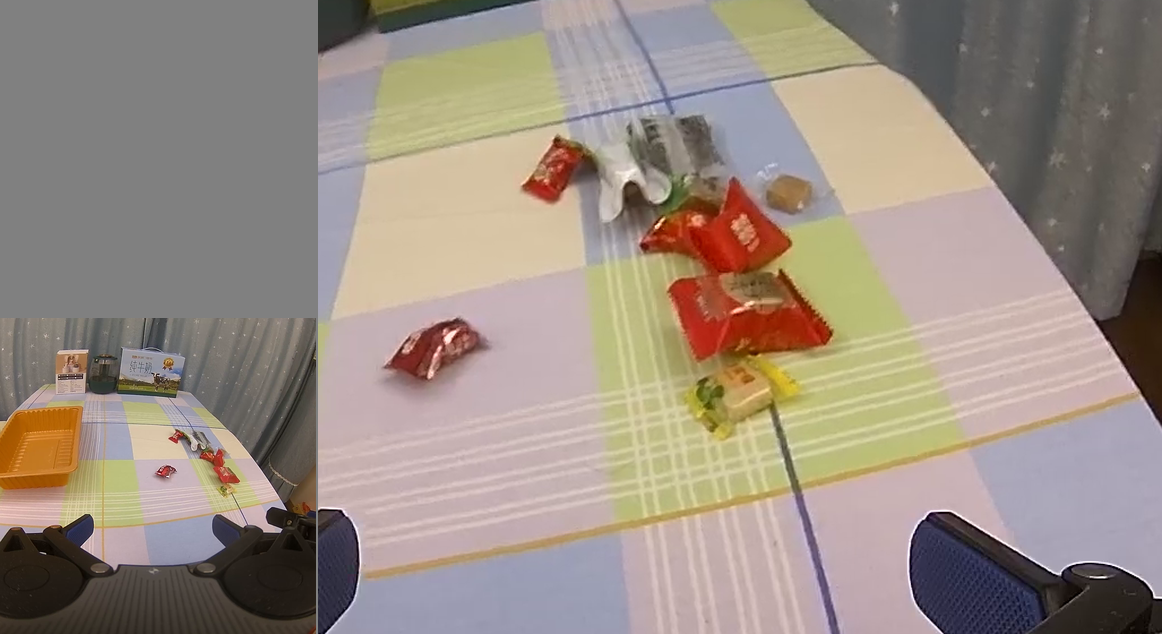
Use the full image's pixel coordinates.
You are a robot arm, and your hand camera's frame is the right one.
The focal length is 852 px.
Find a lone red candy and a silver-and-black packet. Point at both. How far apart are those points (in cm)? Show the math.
Lone red candy: at (434, 349), depth ≈ 40.8 cm
Silver-and-black packet: at (661, 157), depth ≈ 50.6 cm
Difference in the image plane ≈ 15.9 cm
Depth difference = 50.6 - 40.8 = 9.8 cm
Distance = sqrt(difference in the image plane^2 + depth difference^2) = sqrt(15.9^2 + 9.8^2) = 18.7 cm
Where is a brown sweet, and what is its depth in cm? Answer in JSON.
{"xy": [791, 192], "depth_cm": 47.8}
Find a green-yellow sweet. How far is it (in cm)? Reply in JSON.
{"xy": [740, 394], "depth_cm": 36.7}
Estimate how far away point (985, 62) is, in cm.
121.7
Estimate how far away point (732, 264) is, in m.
0.420
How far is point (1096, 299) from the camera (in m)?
1.375
